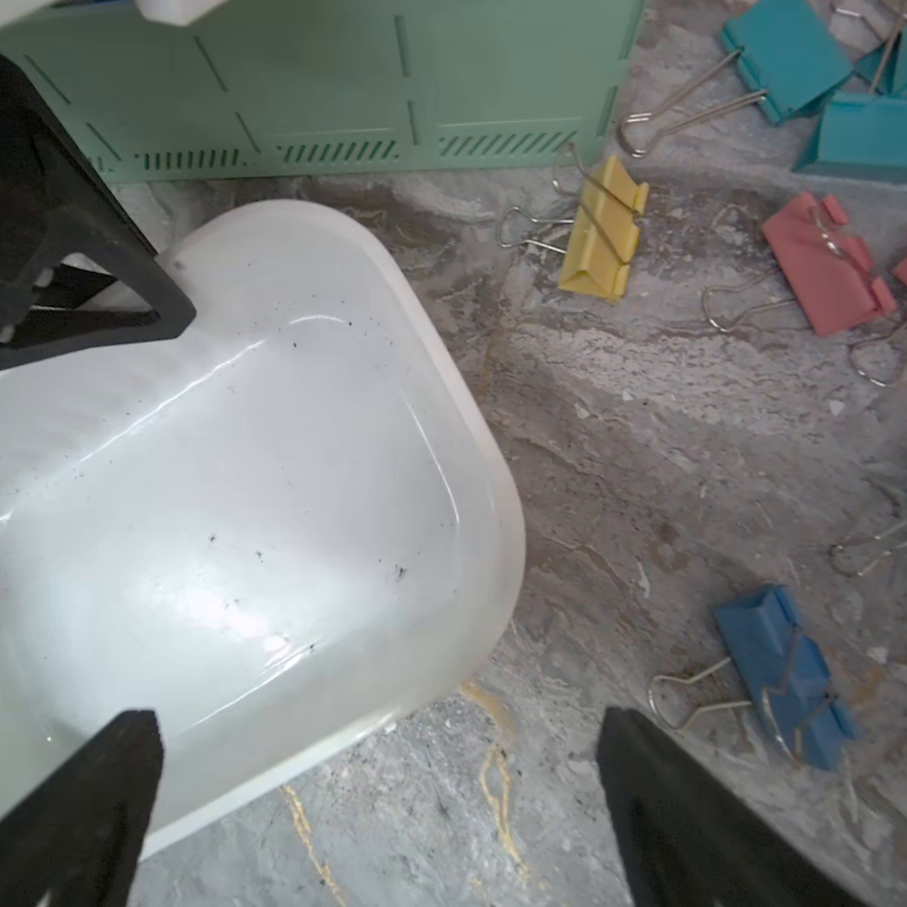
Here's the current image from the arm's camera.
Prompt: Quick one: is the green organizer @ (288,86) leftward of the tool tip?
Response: yes

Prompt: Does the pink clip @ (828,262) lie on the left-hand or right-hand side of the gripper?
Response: Right for the pink clip @ (828,262).

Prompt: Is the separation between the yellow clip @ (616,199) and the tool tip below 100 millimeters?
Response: no

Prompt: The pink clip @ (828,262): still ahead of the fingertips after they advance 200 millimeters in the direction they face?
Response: no

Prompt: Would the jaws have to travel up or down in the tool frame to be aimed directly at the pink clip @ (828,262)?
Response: In gripper coordinates, pointing straight at the pink clip @ (828,262) requires the gripper to move up.

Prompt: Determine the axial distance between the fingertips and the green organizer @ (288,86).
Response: Still 19.7 centimeters.

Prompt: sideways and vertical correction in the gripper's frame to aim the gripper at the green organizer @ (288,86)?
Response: You'd move 4.3 centimeters to the left and 12.0 centimeters up.

